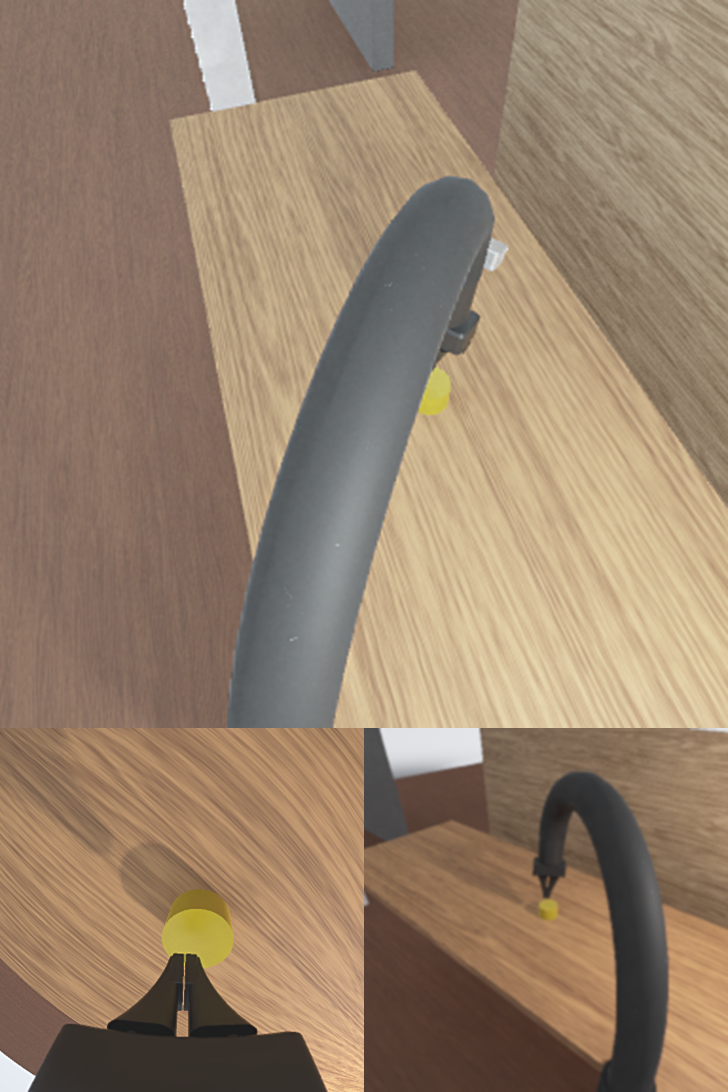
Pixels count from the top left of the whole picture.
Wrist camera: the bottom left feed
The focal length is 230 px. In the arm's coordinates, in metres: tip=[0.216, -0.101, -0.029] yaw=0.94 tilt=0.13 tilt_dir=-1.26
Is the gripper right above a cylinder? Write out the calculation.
Cylinder: at (199, 927)
Spot straight below the gripper: (188, 942)
Gap right in the image ≈ 0.007 m
Gap up in the image ≈ 0.014 m
Image right, in the arm's axes = (cos(yaw), sin(yaw)) = (cos(0.94), sin(0.94)) = (0.590, 0.808)
Image up, in the arm's axes = (-sin(yaw), cos(yaw)) = (-0.808, 0.590)
Move = gap right × image right + gap up × image up = 0.007 × (0.590, 0.808) + 0.014 × (-0.808, 0.590) = (-0.007, 0.014) m
Goal = tip + move = (0.216, -0.101) + (-0.007, 0.014) = (0.209, -0.087) m
Distance to move = √((-0.007)² + 0.014²) = 0.016 m
Lined up (within 0.02 m)? 0.016 < 0.02, so yes
